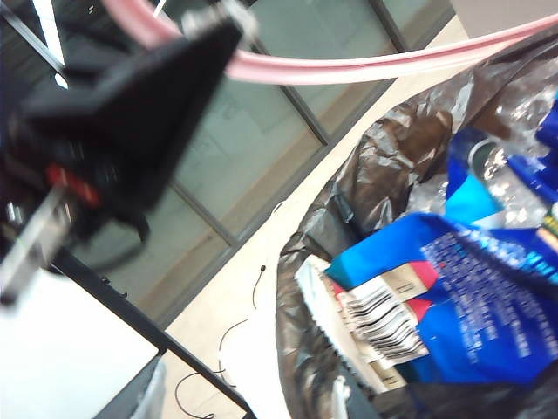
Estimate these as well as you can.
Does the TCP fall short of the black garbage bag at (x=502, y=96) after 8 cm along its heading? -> yes
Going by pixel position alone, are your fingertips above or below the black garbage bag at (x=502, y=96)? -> below
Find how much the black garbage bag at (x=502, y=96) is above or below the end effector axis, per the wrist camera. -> up by 2.4 cm
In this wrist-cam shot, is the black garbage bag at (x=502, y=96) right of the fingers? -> yes
